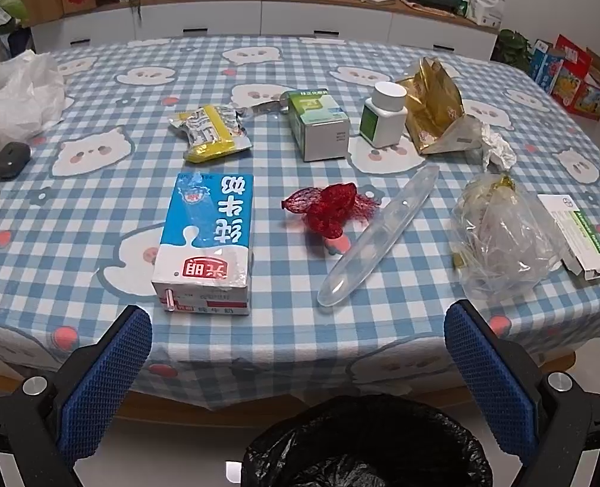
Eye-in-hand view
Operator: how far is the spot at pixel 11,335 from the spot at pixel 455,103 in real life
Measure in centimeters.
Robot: 50.4 cm
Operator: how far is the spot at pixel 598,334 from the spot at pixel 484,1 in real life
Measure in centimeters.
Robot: 164.0 cm
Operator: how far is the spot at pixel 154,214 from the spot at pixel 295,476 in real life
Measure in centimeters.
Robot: 51.8 cm
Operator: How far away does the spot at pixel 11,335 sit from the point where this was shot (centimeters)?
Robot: 22.5 cm
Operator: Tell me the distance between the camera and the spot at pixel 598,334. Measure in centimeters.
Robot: 34.7 cm
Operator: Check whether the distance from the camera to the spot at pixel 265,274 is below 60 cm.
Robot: yes
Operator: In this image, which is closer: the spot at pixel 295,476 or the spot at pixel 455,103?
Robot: the spot at pixel 455,103
